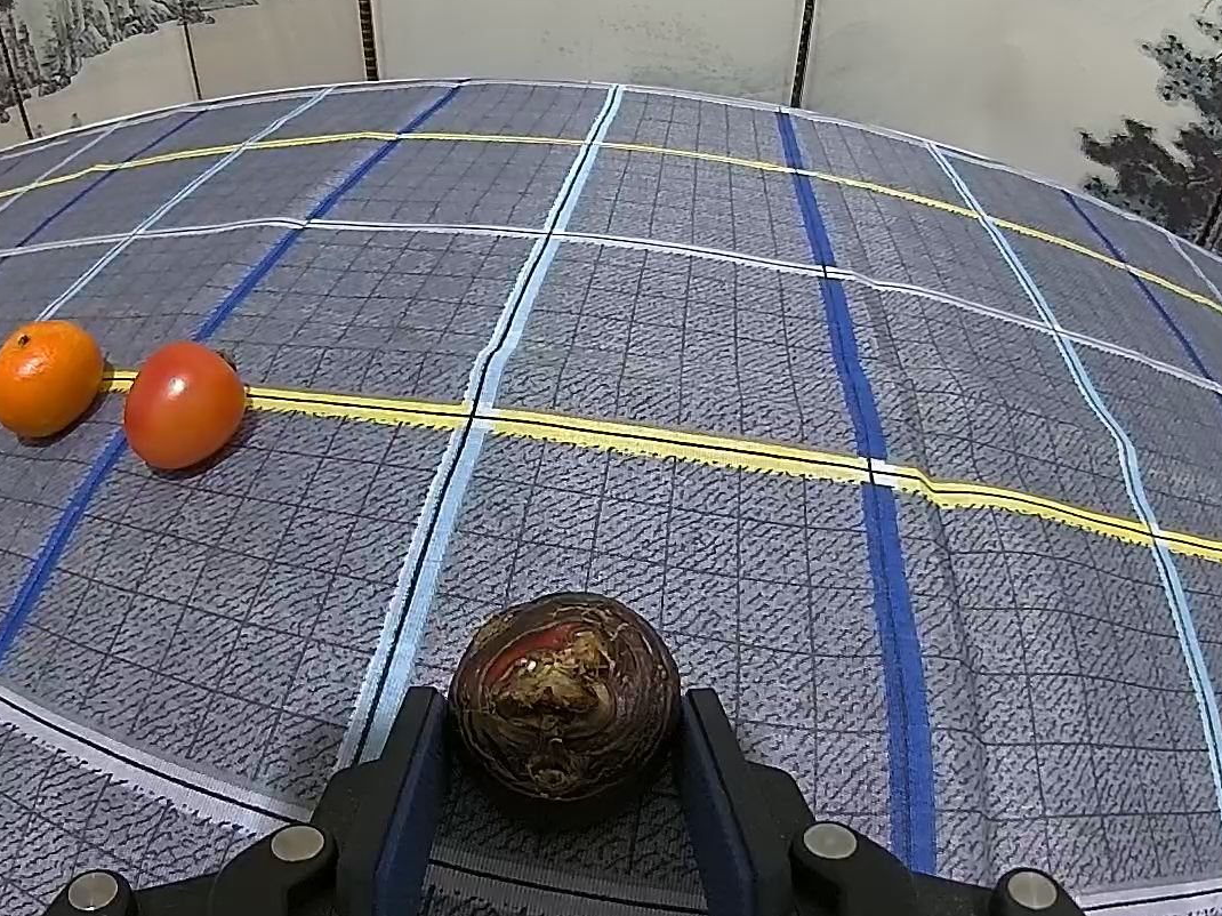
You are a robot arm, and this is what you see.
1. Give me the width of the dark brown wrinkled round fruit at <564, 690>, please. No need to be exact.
36 millimetres
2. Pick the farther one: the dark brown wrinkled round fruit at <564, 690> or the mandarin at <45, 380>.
the mandarin
